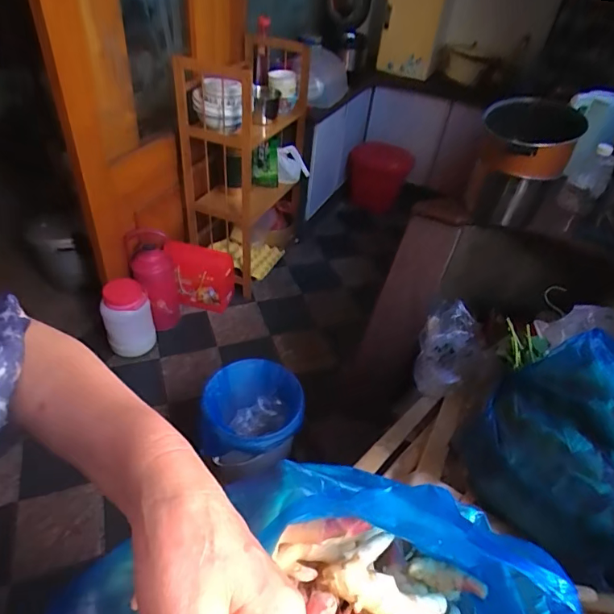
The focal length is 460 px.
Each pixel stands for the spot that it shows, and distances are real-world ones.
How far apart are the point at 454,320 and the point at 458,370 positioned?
0.149 meters

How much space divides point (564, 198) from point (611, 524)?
3.691ft

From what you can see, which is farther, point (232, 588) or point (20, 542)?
point (20, 542)

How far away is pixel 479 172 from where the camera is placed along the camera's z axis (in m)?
1.234

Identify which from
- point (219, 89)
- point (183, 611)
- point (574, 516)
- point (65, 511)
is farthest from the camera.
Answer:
point (219, 89)

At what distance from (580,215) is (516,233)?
221 millimetres

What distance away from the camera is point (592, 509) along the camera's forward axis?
1.980 feet

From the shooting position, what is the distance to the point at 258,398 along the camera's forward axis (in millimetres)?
1464

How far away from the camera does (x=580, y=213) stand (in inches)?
54.21

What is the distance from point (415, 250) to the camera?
140.5cm

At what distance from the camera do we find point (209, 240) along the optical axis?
2357 mm

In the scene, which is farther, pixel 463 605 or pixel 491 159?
pixel 491 159

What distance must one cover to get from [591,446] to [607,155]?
3.277 ft

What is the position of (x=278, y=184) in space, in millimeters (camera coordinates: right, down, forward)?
(-149, -639, 2371)

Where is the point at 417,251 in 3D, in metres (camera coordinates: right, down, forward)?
(0.342, -0.170, 1.406)

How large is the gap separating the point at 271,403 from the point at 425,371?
50.7cm

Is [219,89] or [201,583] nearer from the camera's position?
[201,583]

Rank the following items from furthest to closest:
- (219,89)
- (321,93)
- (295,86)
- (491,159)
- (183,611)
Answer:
(321,93) > (295,86) > (219,89) > (491,159) > (183,611)

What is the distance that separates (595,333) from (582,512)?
31.3cm

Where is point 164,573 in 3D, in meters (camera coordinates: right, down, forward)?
(-0.058, 0.109, 0.186)

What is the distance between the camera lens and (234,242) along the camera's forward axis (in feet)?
7.624

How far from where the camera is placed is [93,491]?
1389 millimetres

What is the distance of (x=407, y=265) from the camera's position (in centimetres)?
143.8
